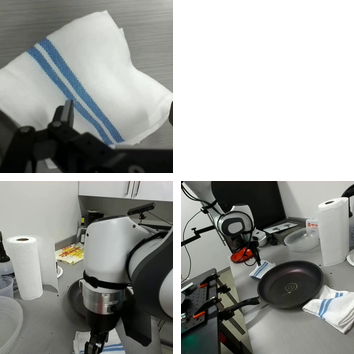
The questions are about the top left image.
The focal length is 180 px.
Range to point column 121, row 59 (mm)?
196 millimetres

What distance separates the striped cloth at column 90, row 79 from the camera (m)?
0.189 metres

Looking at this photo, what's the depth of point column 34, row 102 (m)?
0.192 metres

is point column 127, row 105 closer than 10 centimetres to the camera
no

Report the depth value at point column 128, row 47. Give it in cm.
21.8 centimetres

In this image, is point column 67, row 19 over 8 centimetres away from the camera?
yes

